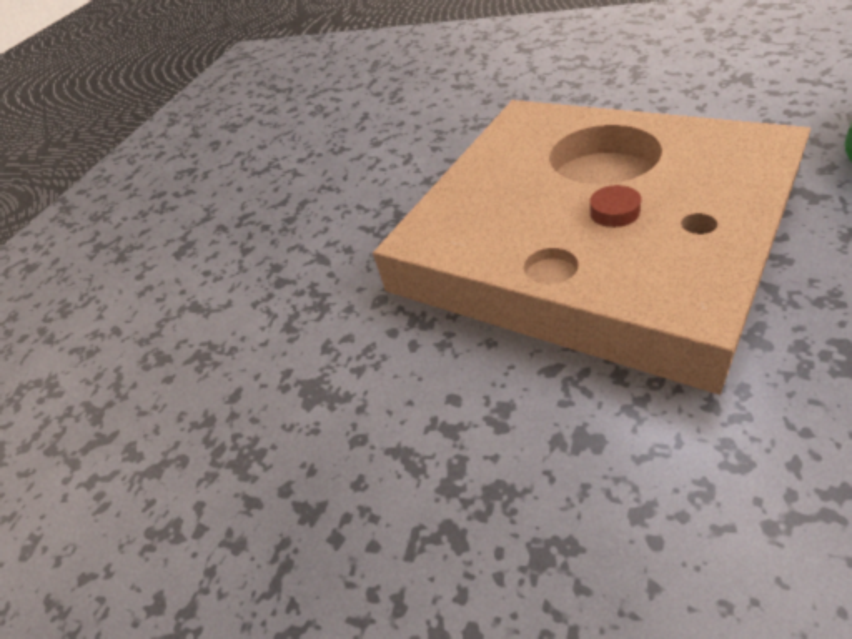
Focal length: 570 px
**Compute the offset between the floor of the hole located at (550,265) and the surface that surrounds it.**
0.2 inches

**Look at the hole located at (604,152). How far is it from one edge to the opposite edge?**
2.0 inches

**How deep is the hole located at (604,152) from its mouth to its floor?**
0.6 inches

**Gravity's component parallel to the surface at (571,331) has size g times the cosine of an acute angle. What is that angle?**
0 deg

